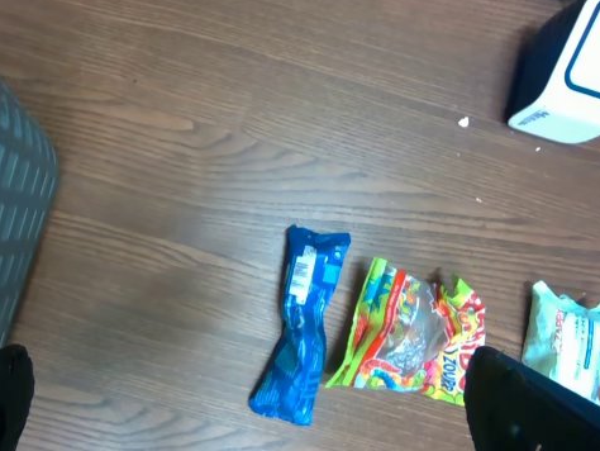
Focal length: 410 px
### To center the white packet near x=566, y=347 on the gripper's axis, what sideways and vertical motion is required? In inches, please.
Right 12.3 in and down 8.2 in

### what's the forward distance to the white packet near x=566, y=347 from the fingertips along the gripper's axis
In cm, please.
23.1 cm

